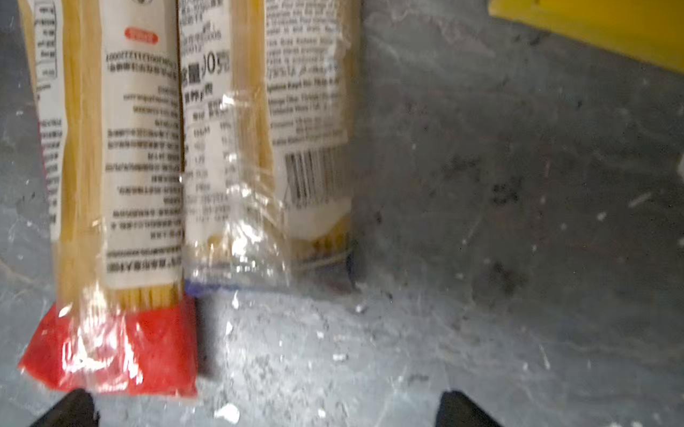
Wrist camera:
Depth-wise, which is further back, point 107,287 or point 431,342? point 431,342
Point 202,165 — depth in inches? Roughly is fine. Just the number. 6
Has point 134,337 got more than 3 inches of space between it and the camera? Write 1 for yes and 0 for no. 1
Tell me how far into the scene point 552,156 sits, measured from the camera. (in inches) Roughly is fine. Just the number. 6
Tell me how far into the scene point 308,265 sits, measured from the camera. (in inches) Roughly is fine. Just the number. 6
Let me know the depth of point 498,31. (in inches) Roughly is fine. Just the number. 6
